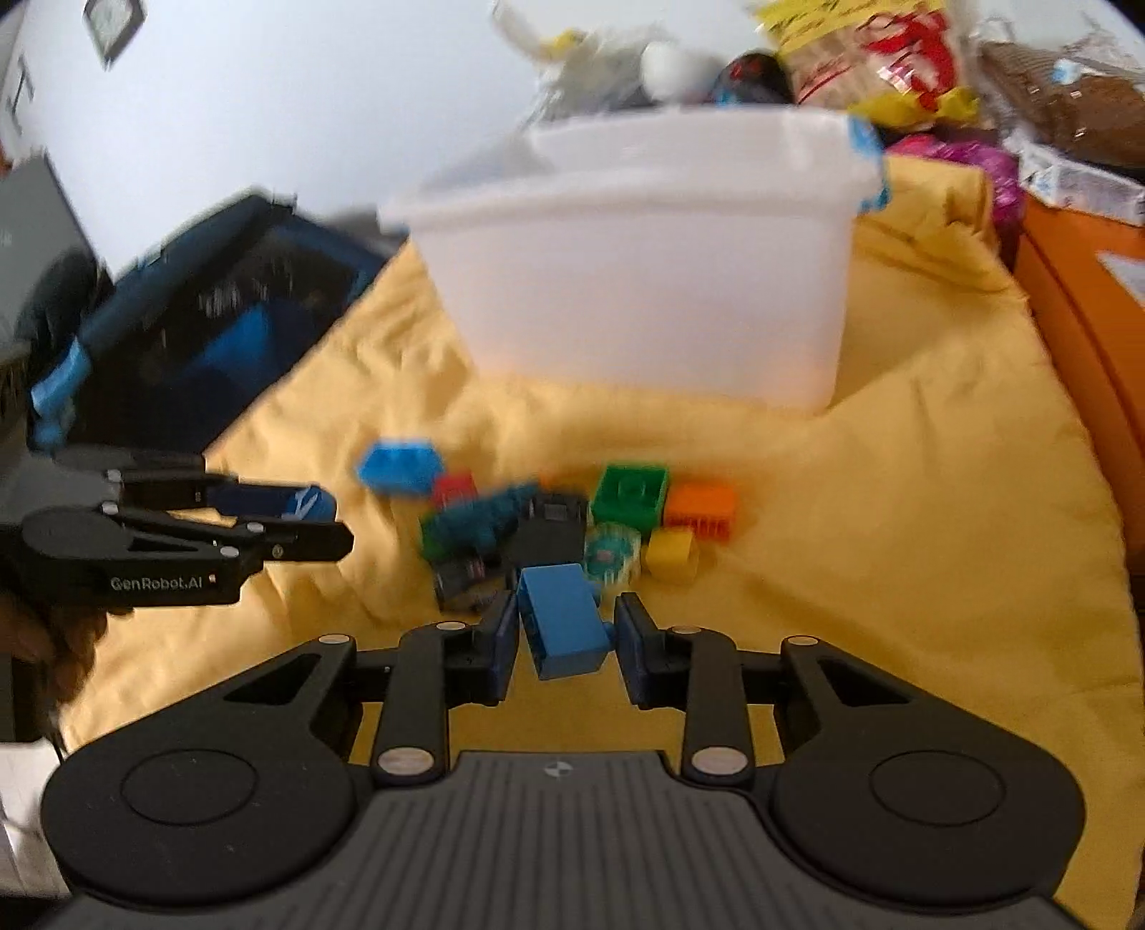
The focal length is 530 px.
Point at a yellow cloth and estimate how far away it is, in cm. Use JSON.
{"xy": [936, 528], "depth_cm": 20.1}
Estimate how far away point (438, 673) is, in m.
0.08
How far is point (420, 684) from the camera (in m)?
0.07
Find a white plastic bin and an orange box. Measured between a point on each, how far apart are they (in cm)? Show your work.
White plastic bin: at (678, 250), depth ≈ 22.9 cm
Orange box: at (701, 505), depth ≈ 23.5 cm
Offset in the image plane ≈ 11.9 cm
Depth offset = 23.5 − 22.9 = 0.6 cm
Total distance = √(offset in the image plane² + depth offset²) = √(11.9² + 0.6²) = 11.9 cm
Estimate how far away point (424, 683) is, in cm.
7.5
